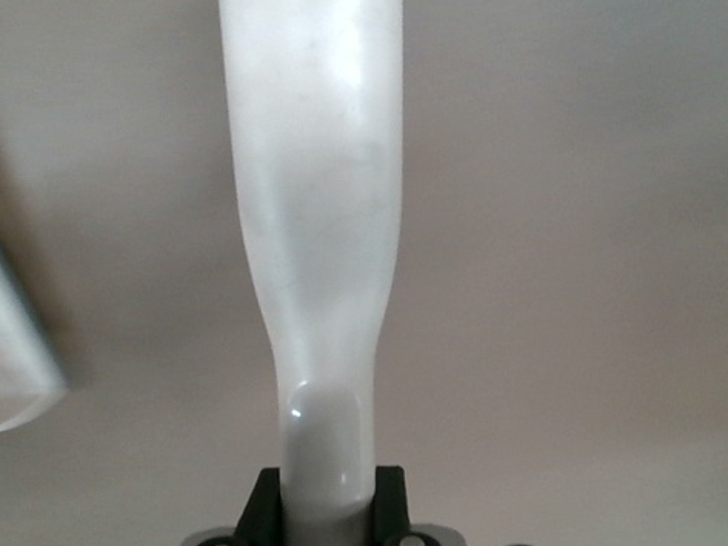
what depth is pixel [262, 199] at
150 mm
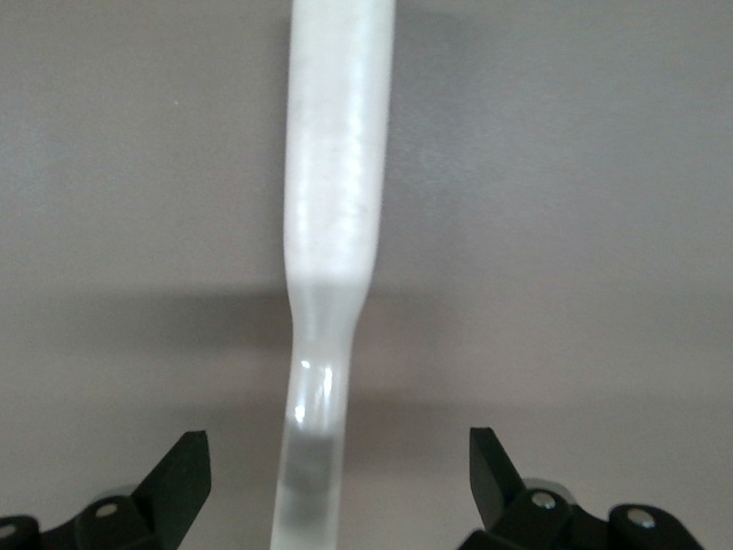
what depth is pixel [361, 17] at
162 mm
